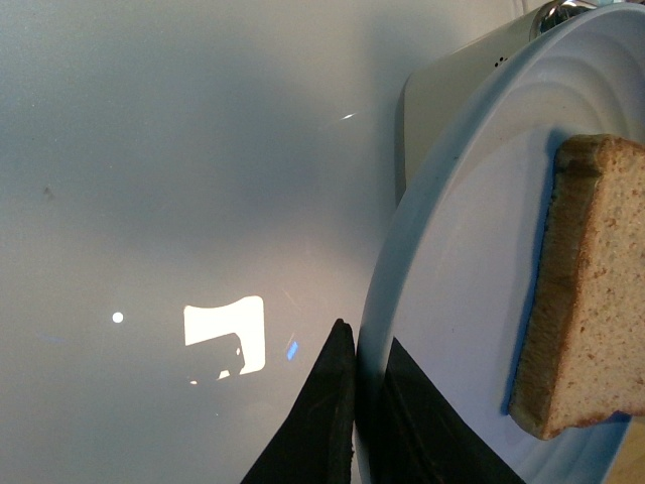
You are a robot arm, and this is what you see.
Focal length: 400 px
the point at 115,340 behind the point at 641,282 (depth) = 0.169m.
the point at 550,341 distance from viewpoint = 0.149m.
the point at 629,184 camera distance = 0.142m.
